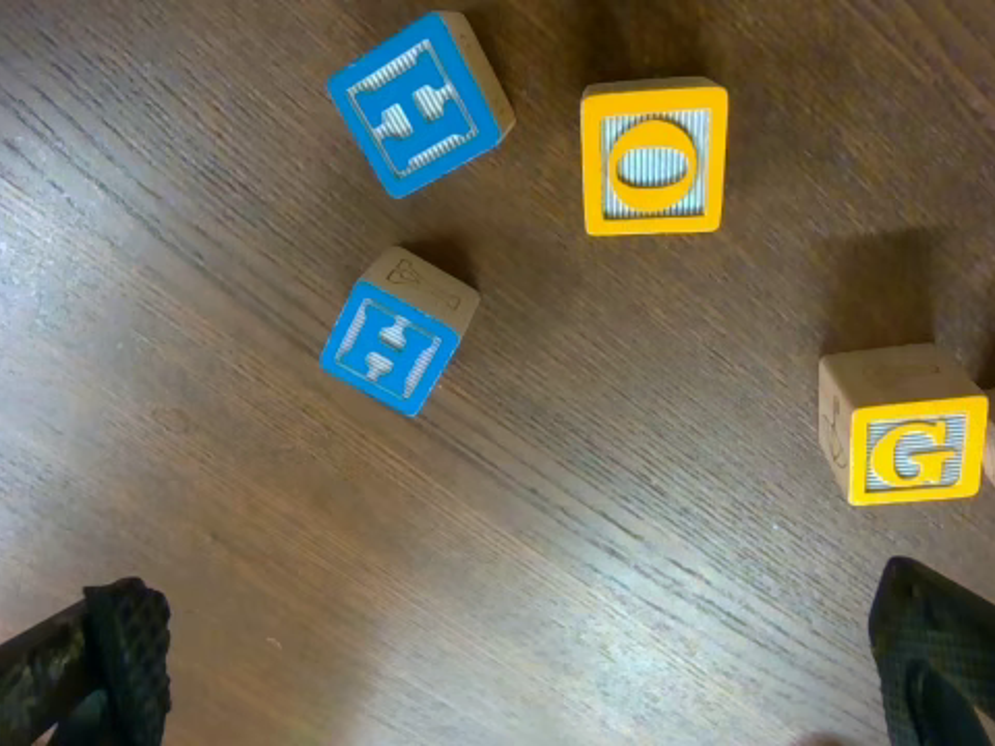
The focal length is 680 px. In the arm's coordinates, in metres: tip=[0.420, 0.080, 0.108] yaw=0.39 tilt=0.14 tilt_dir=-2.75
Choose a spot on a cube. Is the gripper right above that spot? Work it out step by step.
Cube: at (651, 121)
Where the gripper would land: (551, 318)
Gap right in the picture ≈ 0.021 m
Gap up in the picture ≈ 0.058 m
Picture right, in the arm's axes = (cos(yaw), sin(yaw)) = (cos(0.39), sin(0.39)) = (0.925, 0.380)
Picture up, in the arm's axes = (-sin(yaw), cos(yaw)) = (-0.380, 0.925)
Move = gap right × picture right + gap up × picture up = 0.021 × (0.925, 0.380) + 0.058 × (-0.380, 0.925) = (-0.003, 0.062) m
New position = tip + move = (0.420, 0.080) + (-0.003, 0.062) = (0.417, 0.142) m
Distance to move = √((-0.003)² + 0.062²) = 0.062 m
Lined up (within 0.02 m)? 0.062 ≥ 0.02, so no
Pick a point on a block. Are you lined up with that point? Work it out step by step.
Block: at (900, 396)
Where the gripper would land: (551, 318)
Gap right in the picture ≈ 0.088 m
Gap up in the picture ≈ -0.004 m
Picture right, in the arm's axes = (cos(yaw), sin(yaw)) = (cos(0.39), sin(0.39)) = (0.925, 0.380)
Picture up, in the arm's axes = (-sin(yaw), cos(yaw)) = (-0.380, 0.925)
Move = gap right × picture right + gap up × picture up = 0.088 × (0.925, 0.380) + (-0.004) × (-0.380, 0.925) = (0.083, 0.030) m
New position = tip + move = (0.420, 0.080) + (0.083, 0.030) = (0.503, 0.110) m
Distance to move = √(0.083² + 0.030²) = 0.088 m
Lined up (within 0.02 m)? 0.088 ≥ 0.02, so no
